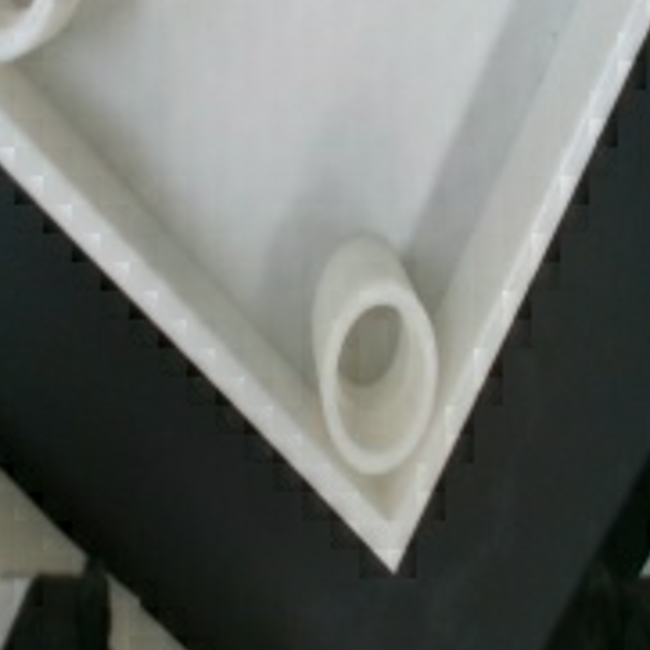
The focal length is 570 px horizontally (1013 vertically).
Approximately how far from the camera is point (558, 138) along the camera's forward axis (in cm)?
15.8

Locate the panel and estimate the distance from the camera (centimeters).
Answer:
(332, 134), 17.0 centimeters

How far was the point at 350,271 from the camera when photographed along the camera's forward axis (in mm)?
164

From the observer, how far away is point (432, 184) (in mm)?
178

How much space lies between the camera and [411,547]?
203 millimetres

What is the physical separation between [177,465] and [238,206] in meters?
0.053

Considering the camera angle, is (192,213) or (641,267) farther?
(641,267)

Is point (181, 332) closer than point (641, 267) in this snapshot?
Yes

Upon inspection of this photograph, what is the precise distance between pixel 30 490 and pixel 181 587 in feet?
0.168

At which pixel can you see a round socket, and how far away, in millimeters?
(375, 353), 184 millimeters

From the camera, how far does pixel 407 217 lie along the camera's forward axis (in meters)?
0.178

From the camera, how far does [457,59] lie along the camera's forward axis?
0.171 metres

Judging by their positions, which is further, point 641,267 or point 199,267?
point 641,267

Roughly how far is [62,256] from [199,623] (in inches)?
3.27

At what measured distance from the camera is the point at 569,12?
173 mm

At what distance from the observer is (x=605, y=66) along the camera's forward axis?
0.490 feet

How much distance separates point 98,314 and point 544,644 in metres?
0.174

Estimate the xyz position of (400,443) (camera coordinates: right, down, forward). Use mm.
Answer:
(21, 19, 160)

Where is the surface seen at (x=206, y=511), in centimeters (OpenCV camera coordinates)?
(-4.0, 3.5, 18.9)
